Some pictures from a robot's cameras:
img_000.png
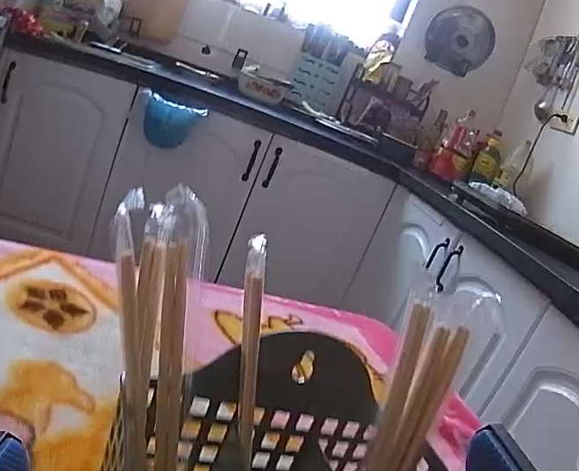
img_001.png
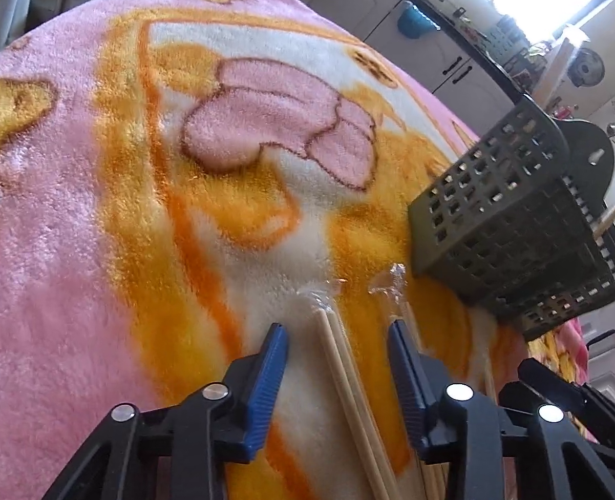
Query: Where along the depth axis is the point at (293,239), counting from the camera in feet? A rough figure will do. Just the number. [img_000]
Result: 5
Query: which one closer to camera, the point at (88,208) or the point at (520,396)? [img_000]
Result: point at (520,396)
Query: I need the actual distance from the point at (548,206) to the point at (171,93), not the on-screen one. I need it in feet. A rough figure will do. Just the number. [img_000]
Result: 4
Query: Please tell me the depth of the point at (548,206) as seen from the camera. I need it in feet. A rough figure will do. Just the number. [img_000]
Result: 6
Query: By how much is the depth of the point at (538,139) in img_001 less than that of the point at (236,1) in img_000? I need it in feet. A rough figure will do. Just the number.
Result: 6
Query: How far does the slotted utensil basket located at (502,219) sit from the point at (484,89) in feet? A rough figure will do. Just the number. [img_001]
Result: 5
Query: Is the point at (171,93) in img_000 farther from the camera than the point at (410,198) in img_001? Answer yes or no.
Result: Yes
